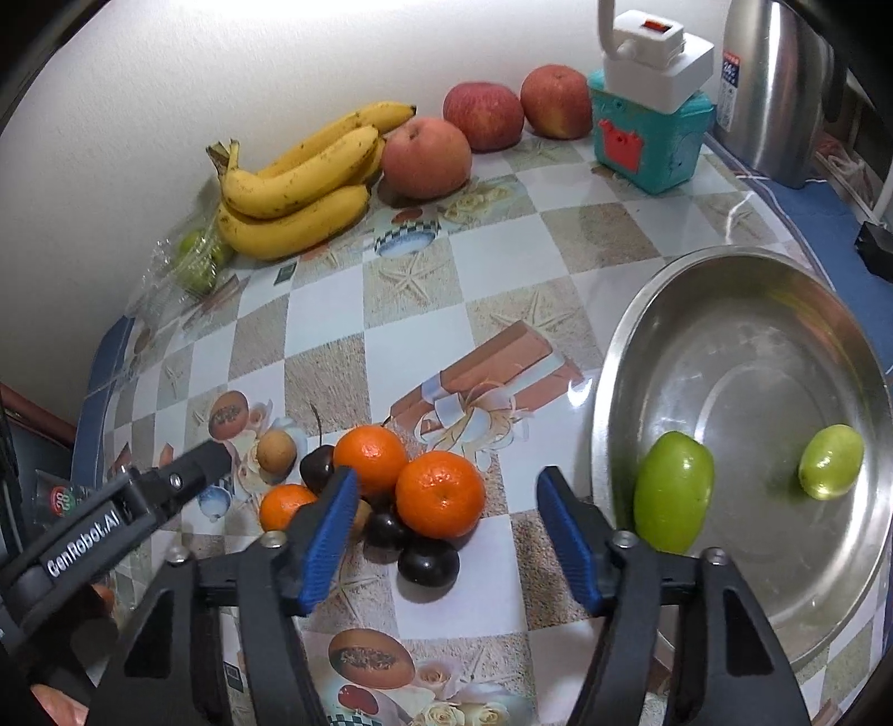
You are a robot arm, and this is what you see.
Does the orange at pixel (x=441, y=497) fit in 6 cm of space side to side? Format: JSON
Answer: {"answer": true}
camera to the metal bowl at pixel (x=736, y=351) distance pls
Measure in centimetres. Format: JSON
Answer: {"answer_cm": 14.5}
